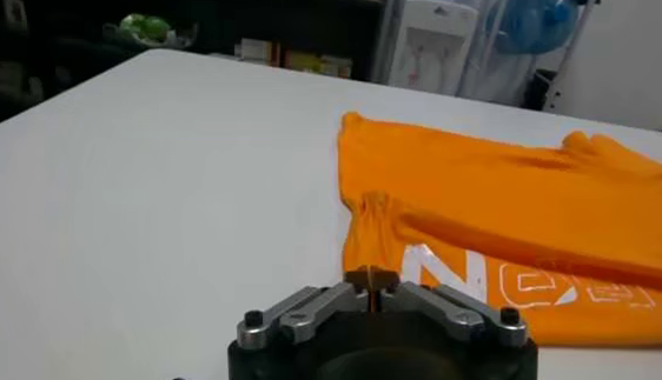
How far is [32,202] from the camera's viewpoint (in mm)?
275

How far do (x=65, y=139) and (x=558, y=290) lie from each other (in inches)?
16.55

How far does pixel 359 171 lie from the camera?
37.6 centimetres

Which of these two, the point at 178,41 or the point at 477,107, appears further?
the point at 178,41

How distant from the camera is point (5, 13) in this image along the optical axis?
69.55 inches

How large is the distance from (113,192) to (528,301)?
1.005 feet

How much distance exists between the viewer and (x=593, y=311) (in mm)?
250

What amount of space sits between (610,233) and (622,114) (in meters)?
2.119

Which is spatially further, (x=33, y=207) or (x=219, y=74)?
(x=219, y=74)

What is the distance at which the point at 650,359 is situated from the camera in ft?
0.751

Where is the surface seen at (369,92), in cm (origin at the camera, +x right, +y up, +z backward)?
(6.0, 15.3, -60.6)

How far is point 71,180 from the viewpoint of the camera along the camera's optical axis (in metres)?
0.303

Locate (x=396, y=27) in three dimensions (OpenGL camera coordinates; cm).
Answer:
(26.3, 65.2, -154.1)

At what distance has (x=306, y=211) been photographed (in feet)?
1.023

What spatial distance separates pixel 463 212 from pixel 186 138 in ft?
0.896

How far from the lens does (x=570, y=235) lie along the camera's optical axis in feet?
1.085

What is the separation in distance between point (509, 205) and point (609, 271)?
10.0cm

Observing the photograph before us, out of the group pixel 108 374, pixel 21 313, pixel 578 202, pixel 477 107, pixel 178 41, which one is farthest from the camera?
pixel 178 41

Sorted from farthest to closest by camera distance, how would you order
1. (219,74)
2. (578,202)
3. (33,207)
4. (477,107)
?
1. (477,107)
2. (219,74)
3. (578,202)
4. (33,207)

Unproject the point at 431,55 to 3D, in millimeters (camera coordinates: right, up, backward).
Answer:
(404, 537, -1532)

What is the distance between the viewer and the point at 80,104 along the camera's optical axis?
0.419m

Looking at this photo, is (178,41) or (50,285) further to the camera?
(178,41)

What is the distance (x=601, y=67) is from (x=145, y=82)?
2136mm
